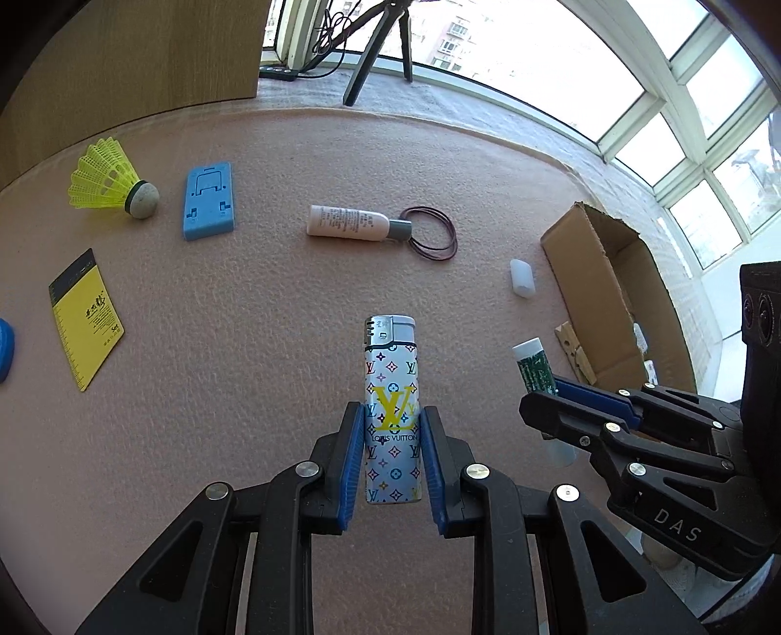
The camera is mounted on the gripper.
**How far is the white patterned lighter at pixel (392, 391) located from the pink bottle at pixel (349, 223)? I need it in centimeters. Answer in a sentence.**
From the white patterned lighter at pixel (392, 391) to the pink bottle at pixel (349, 223) it is 11.5 cm.

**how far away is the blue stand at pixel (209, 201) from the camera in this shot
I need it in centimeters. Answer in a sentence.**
From the viewpoint of this photo, the blue stand at pixel (209, 201) is 16.7 cm away.

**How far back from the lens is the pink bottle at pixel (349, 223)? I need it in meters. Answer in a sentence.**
In this image, the depth of the pink bottle at pixel (349, 223) is roughly 0.183 m.

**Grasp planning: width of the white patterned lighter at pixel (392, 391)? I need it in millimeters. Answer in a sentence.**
From the image, the width of the white patterned lighter at pixel (392, 391) is estimated at 21 mm.

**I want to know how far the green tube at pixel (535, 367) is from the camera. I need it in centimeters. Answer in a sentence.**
The distance between the lens and the green tube at pixel (535, 367) is 12.9 cm.

